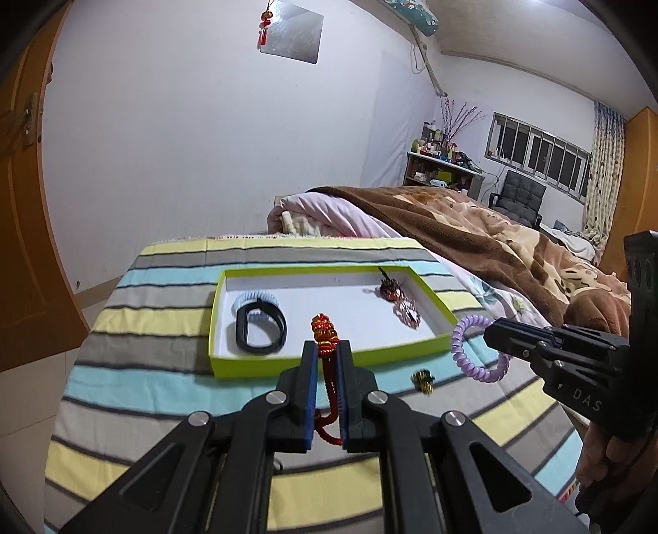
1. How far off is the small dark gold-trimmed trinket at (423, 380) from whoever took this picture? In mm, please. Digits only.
235
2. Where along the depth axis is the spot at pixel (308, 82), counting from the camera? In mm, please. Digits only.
1145
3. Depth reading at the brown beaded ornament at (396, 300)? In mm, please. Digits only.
351
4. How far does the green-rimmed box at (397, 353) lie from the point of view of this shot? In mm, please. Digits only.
247
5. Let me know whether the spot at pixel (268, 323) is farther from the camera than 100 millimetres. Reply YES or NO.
YES
